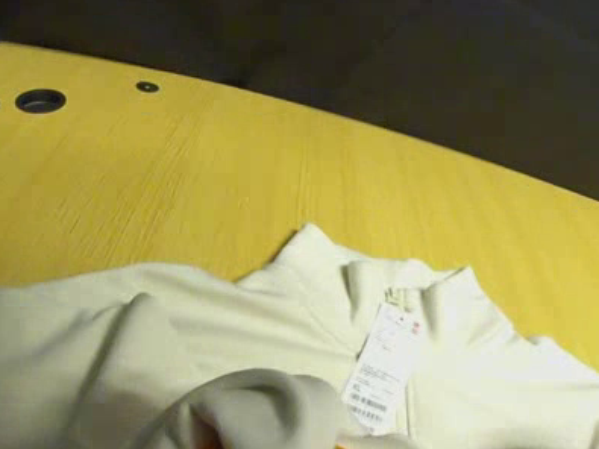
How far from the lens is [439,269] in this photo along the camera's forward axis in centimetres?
42.0

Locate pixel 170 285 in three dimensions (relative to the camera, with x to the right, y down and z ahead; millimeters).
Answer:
(-83, 45, 302)

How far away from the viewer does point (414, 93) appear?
1.740 ft

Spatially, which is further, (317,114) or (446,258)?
(317,114)

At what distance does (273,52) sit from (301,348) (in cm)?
37.5

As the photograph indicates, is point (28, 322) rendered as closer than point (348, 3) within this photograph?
Yes

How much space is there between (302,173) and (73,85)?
11.18 inches

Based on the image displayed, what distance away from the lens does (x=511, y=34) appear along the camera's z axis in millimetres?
436

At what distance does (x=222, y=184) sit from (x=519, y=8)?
1.170 ft

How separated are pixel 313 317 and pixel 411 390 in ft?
0.286

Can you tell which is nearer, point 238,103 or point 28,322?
point 28,322

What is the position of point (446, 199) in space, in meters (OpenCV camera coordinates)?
(0.160, -0.031, 0.511)

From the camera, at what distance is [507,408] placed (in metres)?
0.301

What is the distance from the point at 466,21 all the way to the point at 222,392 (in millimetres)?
463

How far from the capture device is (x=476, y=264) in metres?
0.439

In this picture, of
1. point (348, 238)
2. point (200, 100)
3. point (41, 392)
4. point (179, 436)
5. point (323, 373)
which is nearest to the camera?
point (179, 436)

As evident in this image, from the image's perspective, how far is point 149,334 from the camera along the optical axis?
26.2 centimetres

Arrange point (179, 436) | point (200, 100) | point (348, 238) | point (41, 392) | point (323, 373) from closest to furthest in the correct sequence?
point (179, 436) < point (41, 392) < point (323, 373) < point (348, 238) < point (200, 100)

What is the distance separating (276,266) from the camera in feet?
1.138

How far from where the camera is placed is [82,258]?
1.045 feet

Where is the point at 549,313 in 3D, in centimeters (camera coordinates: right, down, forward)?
(24.0, 9.5, 41.4)

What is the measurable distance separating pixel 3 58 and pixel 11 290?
1.364 ft

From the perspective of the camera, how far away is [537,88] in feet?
1.597
